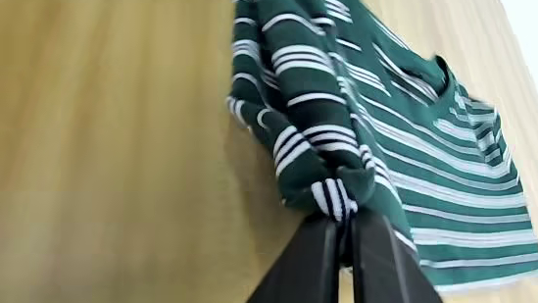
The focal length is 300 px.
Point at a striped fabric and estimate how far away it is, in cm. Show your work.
Pixel: (402, 151)
Opposite edges: (235, 5), (515, 280)
Size in pixels = sqrt((515 - 235)^2 + (280 - 5)^2) = 392 px
Physical size: about 30.3 cm
Depth = focal length * physical size / size in pixels = 300 * 30.3 / 392 = 23.2 cm
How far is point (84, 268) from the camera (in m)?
0.10
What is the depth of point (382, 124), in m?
0.22
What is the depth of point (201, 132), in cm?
14.6
